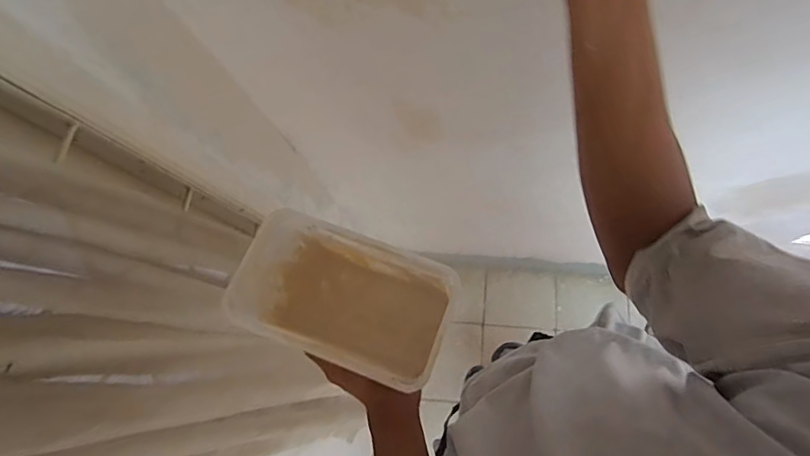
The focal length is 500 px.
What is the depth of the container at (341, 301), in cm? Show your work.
Endpoints: (241, 260), (441, 341)
Physical span: about 22.7 cm
Apparent span = sqrt((441 - 241)^2 + (341 - 260)^2) = 216 px
Depth = focal length * physical span / apparent span = 500 * 22.7 / 216 = 52.5 cm
